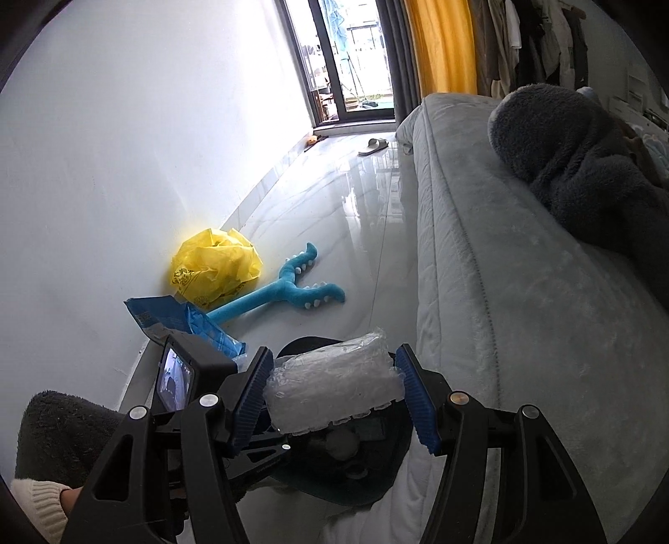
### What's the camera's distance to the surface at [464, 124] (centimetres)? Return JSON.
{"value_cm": 47.3}

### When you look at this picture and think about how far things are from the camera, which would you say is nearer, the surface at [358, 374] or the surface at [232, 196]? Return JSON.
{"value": "surface at [358, 374]"}

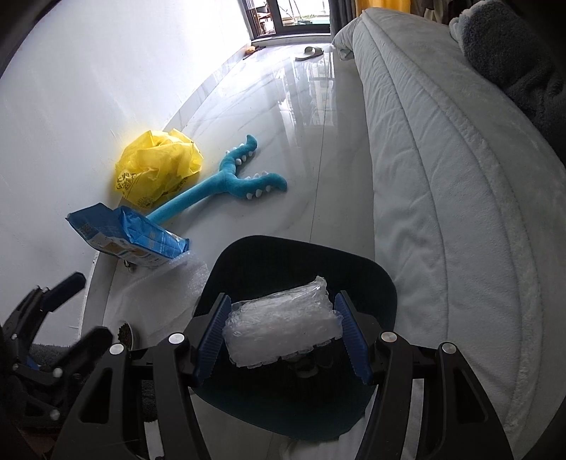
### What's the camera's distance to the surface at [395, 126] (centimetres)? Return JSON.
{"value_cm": 22.6}

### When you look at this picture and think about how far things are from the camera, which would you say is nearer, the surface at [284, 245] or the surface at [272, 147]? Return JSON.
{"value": "surface at [284, 245]"}

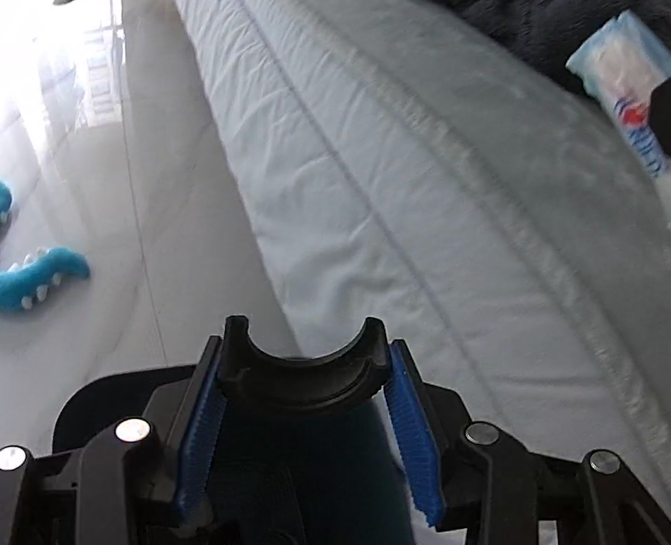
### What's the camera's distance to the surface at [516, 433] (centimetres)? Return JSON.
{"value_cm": 19.1}

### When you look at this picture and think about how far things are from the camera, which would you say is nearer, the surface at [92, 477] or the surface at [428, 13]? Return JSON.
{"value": "surface at [92, 477]"}

